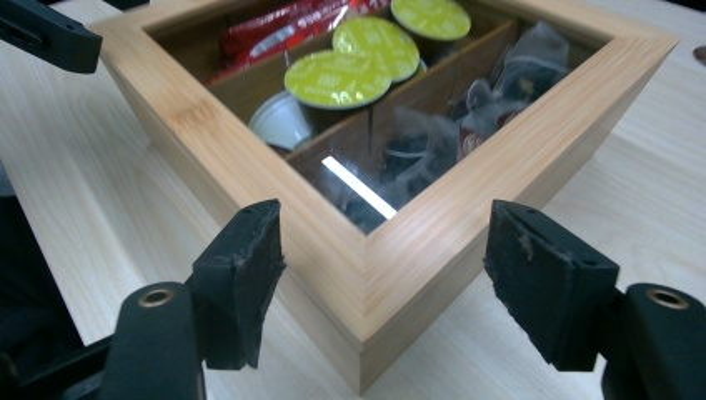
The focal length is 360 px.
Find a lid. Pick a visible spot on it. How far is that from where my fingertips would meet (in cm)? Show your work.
Where the fingertips would meet: pixel (381, 220), depth ≈ 11.2 cm
Lid: pixel (367, 35), depth ≈ 21.6 cm
Forward = object depth - fingertip depth = 21.6 - 11.2 = 10.4 cm
Right of the fingertips ≈ 0.0 cm
Down from the fingertips ≈ -10.5 cm
Distance = sqrt(forward^2 + right^2 + down^2) = sqrt(10.4^2 + 0.0^2 + (-10.5)^2) = 14.8 cm
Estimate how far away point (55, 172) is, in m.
0.251
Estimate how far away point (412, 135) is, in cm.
19.1
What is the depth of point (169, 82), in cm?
16.7
